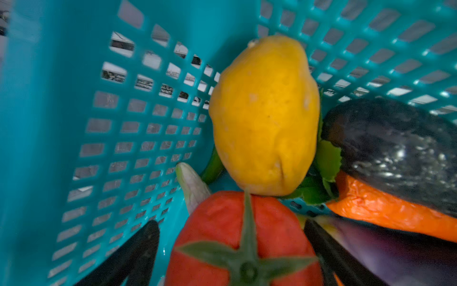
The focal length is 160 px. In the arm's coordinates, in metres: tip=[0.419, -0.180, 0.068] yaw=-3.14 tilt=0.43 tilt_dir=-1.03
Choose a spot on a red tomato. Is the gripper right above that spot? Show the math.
Red tomato: at (215, 222)
Where the gripper would land: (228, 229)
Offset right in the image ~ -0.003 m
Offset up in the image ~ 0.012 m
Image right, in the arm's axes = (cos(yaw), sin(yaw)) = (cos(-3.14), sin(-3.14)) = (-1.000, -0.002)
Image up, in the arm's axes = (-sin(yaw), cos(yaw)) = (0.002, -1.000)
Move = offset right * image right + offset up * image up = -0.003 * (-1.000, -0.002) + 0.012 * (0.002, -1.000) = (0.003, -0.012) m
Target = tip + move = (0.419, -0.180) + (0.003, -0.012) = (0.422, -0.192) m
Distance to move = sqrt(0.003**2 + (-0.012)**2) = 0.012 m
Lined up (within 0.02 m)? 0.012 < 0.02, so yes
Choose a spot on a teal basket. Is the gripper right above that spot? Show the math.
Teal basket: at (108, 84)
Where the gripper would land: (228, 229)
Offset right in the image ~ -0.040 m
Offset up in the image ~ 0.072 m
Image right, in the arm's axes = (cos(yaw), sin(yaw)) = (cos(-3.14), sin(-3.14)) = (-1.000, -0.002)
Image up, in the arm's axes = (-sin(yaw), cos(yaw)) = (0.002, -1.000)
Move = offset right * image right + offset up * image up = -0.040 * (-1.000, -0.002) + 0.072 * (0.002, -1.000) = (0.040, -0.072) m
Target = tip + move = (0.419, -0.180) + (0.040, -0.072) = (0.459, -0.252) m
Distance to move = sqrt(0.040**2 + (-0.072)**2) = 0.082 m
Lined up (within 0.02 m)? 0.082 >= 0.02, so no
